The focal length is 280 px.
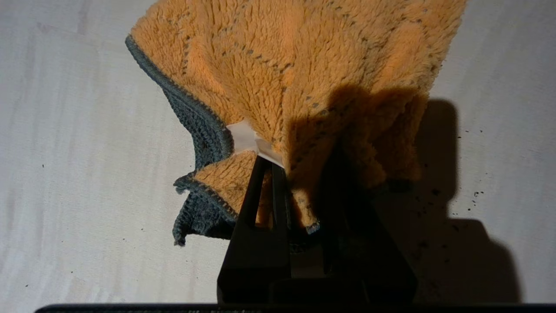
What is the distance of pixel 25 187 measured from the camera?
184mm

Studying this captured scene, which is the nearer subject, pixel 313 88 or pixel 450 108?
pixel 313 88

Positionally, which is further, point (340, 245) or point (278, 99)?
point (278, 99)

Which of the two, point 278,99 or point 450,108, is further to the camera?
point 450,108

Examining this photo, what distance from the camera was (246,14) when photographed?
0.112 metres

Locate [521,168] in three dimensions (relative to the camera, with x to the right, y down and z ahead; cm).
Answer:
(11.4, 0.5, 13.1)

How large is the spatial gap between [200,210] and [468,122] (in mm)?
134

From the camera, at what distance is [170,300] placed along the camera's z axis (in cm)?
16.3

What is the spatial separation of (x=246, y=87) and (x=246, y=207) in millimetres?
50

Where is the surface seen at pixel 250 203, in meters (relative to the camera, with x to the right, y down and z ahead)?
(-0.009, 0.015, 0.093)

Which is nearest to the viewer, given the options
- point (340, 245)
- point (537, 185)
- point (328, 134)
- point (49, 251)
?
point (340, 245)

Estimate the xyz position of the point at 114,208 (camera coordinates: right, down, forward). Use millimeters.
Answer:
(-101, 31, 171)

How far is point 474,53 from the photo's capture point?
5.31 inches

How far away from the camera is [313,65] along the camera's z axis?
0.107 metres

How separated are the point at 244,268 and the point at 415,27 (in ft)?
0.351

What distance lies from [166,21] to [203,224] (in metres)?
0.090

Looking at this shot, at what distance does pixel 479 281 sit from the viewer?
5.29 inches

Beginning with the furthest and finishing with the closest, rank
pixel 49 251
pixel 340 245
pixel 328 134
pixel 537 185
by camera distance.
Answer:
1. pixel 49 251
2. pixel 537 185
3. pixel 328 134
4. pixel 340 245

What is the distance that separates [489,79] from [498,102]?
0.039 ft

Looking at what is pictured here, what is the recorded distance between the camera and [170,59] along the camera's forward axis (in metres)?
0.122

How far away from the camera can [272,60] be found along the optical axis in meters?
0.111

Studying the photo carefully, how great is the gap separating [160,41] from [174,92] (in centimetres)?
2.3

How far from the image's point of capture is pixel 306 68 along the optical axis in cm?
10.8
